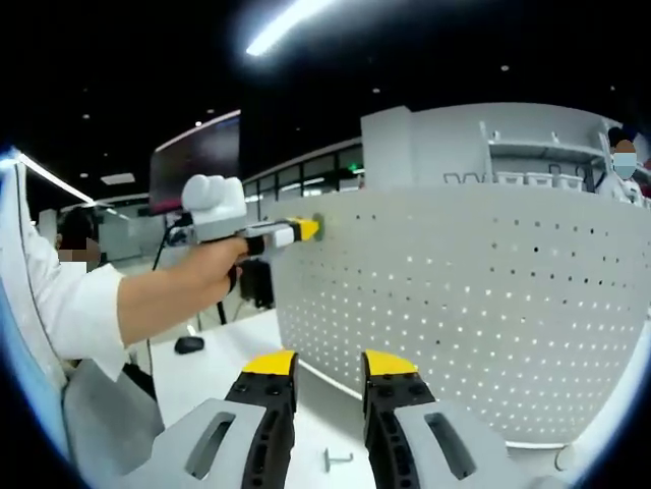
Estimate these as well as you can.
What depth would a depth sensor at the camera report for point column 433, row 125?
224.5 centimetres
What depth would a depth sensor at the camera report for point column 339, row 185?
414.1 centimetres
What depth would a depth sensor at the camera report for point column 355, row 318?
32.3 centimetres
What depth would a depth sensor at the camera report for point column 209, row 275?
20.1 centimetres
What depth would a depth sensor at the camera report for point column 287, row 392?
6.3 centimetres
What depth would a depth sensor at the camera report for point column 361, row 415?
29.7 centimetres
